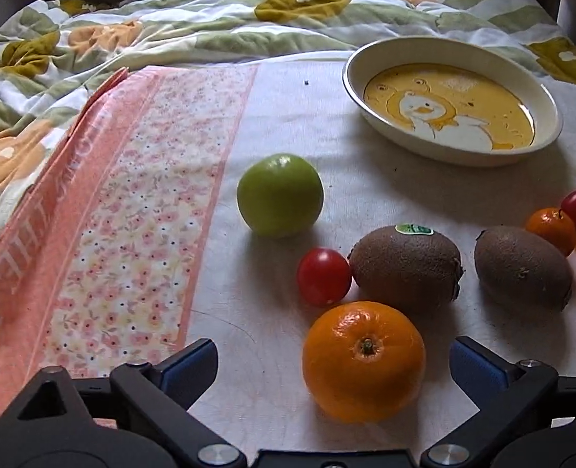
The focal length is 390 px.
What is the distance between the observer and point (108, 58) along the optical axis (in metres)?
0.879

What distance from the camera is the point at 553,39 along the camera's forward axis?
2.507 feet

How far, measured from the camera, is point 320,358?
0.163 metres

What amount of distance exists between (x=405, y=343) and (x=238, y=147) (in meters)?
0.219

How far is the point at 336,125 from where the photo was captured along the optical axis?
0.324 m

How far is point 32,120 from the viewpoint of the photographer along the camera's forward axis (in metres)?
0.785

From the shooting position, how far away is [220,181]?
0.964 ft

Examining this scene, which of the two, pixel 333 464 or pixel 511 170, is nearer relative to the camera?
pixel 333 464

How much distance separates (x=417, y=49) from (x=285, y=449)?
0.383m

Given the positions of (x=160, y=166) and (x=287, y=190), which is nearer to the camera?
(x=287, y=190)

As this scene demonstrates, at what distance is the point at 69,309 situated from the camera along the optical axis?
23.7 cm

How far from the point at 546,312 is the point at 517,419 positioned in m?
0.153

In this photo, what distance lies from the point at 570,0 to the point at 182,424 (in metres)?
1.630

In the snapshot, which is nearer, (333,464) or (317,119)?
(333,464)

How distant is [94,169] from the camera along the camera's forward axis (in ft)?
1.064

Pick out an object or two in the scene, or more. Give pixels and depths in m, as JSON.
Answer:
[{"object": "cloth", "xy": [392, 205], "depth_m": 0.263}, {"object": "empty cream plate", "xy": [544, 101], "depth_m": 0.293}, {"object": "stickered kiwi", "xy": [405, 268], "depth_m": 0.190}, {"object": "green apple", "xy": [280, 195], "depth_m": 0.225}, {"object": "large orange", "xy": [364, 360], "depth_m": 0.155}, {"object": "cherry tomato", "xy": [323, 276], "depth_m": 0.207}]

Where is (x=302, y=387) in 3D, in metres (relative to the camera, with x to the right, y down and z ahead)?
(0.007, 0.080, 0.193)

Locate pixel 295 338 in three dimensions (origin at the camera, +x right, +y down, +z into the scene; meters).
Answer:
(0.004, 0.058, 0.211)
